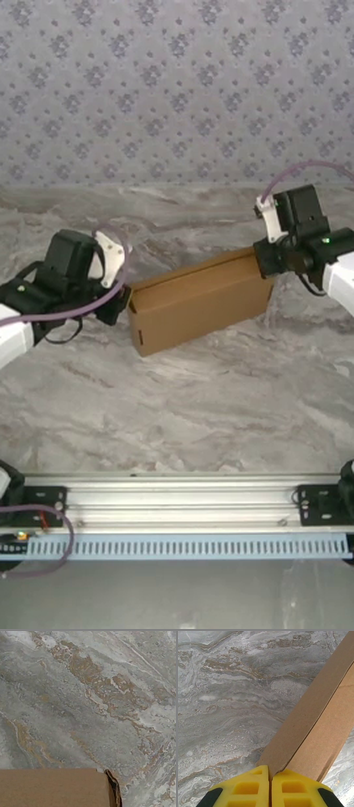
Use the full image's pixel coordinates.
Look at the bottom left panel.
Q: distance camera pixel 26,653
Roughly is fine. Say it as you would aloud.
A: Thirty-one centimetres.
Q: Depth to pixel 161,743, please. Roughly is fine. Say it as you would aloud.
A: Twenty-nine centimetres.
Q: Along the viewing direction, how far away is pixel 119,756? Roughly is fine. Say it as you would aloud.
A: Twenty-eight centimetres.
Q: Distance of pixel 121,752 from the lens? Roughly is fine. Say it as you would aloud.
A: Twenty-eight centimetres.
Q: Give me the depth of pixel 28,765. Roughly is fine. Say it as you would aloud.
A: Twenty-eight centimetres.
Q: What's the camera's distance to pixel 74,739? Roughly is fine. Say it as you would aloud.
A: Twenty-nine centimetres.
